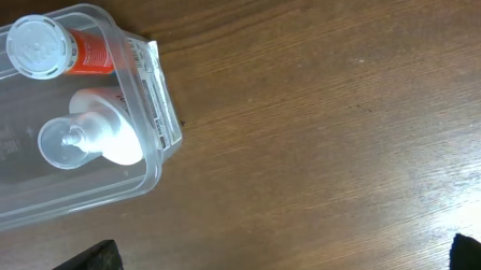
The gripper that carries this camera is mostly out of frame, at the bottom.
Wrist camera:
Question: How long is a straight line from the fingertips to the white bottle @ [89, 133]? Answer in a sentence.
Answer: Right now, the white bottle @ [89, 133] is 15.8 cm from the gripper tips.

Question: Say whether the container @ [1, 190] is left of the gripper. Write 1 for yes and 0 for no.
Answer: 1

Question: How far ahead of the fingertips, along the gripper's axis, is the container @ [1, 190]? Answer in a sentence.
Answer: To be level with the container @ [1, 190], the gripper must still advance 22.8 cm.

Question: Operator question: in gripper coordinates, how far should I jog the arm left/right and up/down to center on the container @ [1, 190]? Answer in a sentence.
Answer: The sideways and vertical offset from the gripper's axis to the container @ [1, 190] is 28.4 cm to the left and 13.4 cm down.

